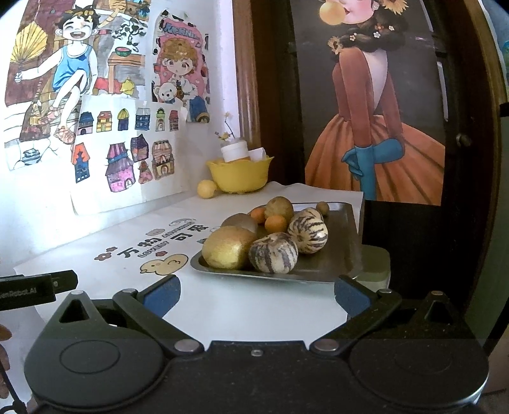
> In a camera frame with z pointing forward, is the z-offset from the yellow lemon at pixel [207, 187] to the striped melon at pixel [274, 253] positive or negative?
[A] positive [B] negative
B
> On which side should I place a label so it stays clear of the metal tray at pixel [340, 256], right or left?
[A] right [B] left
B
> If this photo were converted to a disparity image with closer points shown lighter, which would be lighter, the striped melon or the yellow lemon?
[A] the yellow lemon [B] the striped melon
B
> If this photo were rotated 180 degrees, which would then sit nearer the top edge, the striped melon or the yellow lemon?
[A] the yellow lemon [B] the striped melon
B
